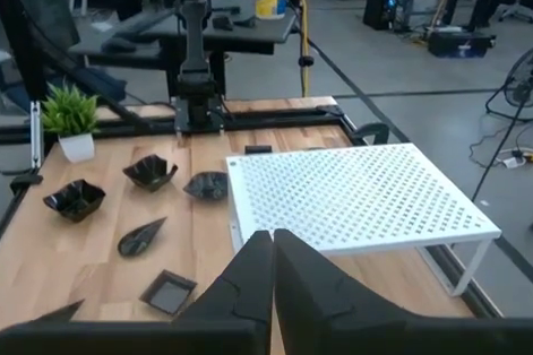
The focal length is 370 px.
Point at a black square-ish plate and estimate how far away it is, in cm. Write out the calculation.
Location: (166, 293)
Edge pixels: (157, 308), (178, 276)
Size in the image = sqrt((178 - 157)**2 + (308 - 276)**2) = 38 px
True size ~ 5.6 cm
Depth = focal length * true size / size in the image = 370 * 5.6 / 38 = 54.5 cm
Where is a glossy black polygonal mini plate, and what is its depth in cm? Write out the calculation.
Location: (76, 201)
Edge pixels: (58, 211), (99, 187)
Size in the image = sqrt((99 - 58)**2 + (211 - 187)**2) = 48 px
True size ~ 8.2 cm
Depth = focal length * true size / size in the image = 370 * 8.2 / 48 = 63.2 cm
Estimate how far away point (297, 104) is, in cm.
105.8
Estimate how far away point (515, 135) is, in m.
2.608
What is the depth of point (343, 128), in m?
0.933
